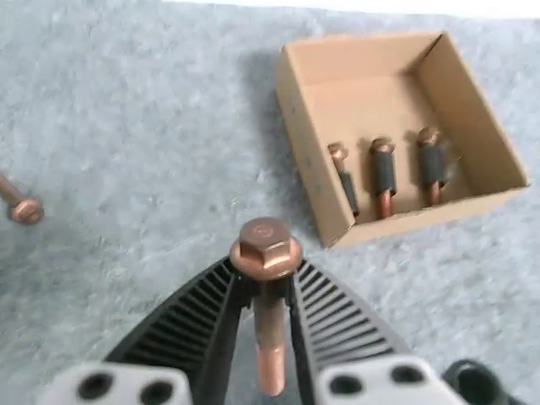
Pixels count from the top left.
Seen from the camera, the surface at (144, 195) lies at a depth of 278 mm.
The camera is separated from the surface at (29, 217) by 248 mm.
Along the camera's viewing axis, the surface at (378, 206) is 306 mm out.
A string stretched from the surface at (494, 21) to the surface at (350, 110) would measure 238 mm.
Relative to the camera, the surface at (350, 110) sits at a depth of 343 mm.
